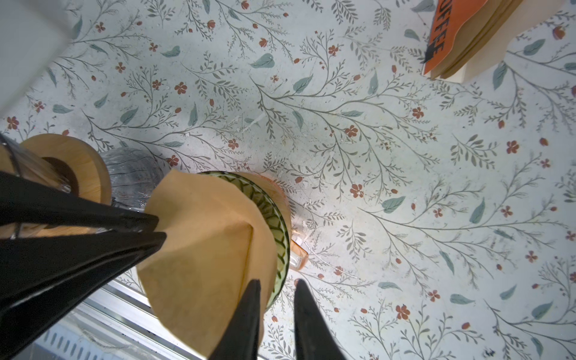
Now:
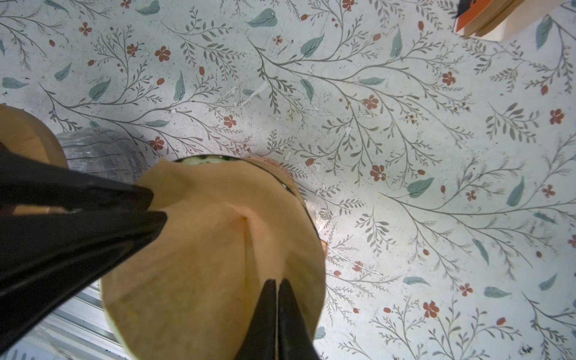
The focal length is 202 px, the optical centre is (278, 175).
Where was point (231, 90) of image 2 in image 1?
[235, 118]
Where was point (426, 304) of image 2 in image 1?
[398, 307]
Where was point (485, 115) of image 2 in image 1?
[450, 144]
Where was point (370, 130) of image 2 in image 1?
[350, 154]
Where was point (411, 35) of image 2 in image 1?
[385, 76]
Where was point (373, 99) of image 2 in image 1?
[353, 128]
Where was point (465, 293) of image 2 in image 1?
[433, 299]
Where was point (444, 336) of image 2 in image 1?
[414, 337]
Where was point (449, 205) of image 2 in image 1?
[418, 220]
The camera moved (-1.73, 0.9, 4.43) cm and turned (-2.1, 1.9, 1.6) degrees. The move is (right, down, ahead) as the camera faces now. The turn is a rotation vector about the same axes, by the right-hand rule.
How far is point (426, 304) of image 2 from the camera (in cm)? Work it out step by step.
Match in image 1: (398, 307)
Lens distortion: small, but non-square pixels can throw off triangulation
Depth: about 23.6 cm
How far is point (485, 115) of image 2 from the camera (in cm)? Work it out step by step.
Match in image 1: (450, 144)
Lens distortion: small
Without the rotation = (450, 144) rotated by (2.1, -1.9, -1.6) degrees = (439, 133)
Disparity in x = 439 - 485 = -46 px
Pixels from centre = 439 - 278 = 161 px
Depth = (focal length * move right - pixels from centre * move ahead) / disparity = (202 * (-1.73) - 161 * 4.43) / (-46) = (-349.46 - 713.23) / (-46) = -1062.69 / (-46) = 23.1 cm
